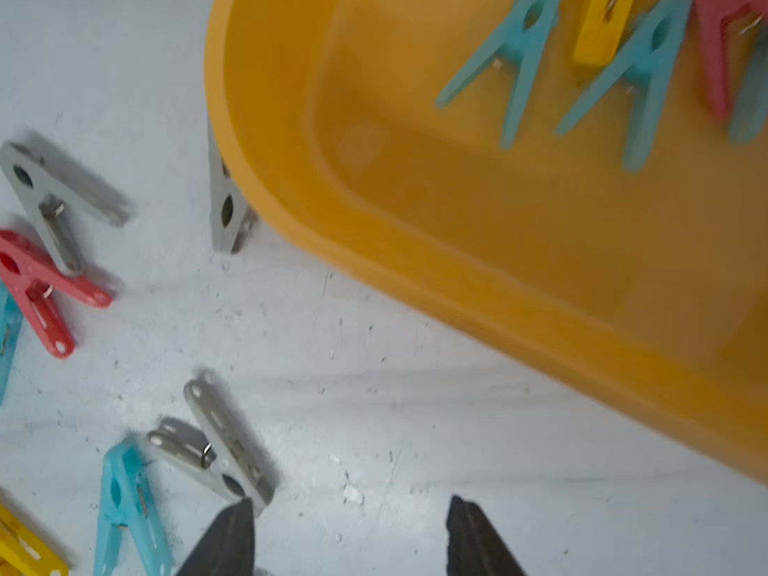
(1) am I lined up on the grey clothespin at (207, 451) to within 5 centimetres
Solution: No
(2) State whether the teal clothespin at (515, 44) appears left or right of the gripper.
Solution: Right
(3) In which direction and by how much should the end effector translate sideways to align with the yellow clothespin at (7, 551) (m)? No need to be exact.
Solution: Left: 0.15 metres
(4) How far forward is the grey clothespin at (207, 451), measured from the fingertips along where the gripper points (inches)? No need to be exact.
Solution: 3 inches
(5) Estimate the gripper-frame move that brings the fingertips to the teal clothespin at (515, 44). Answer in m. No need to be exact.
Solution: Right: 0.06 metres; up: 0.08 metres; forward: 0.12 metres
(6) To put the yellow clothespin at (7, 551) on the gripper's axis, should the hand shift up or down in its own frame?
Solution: Down
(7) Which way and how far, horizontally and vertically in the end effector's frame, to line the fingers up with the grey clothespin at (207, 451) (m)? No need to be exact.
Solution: Left: 0.06 metres; down: 0.07 metres
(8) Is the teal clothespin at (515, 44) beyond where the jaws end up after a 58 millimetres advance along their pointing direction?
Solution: Yes
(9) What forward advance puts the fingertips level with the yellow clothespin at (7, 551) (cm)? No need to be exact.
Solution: 7 centimetres
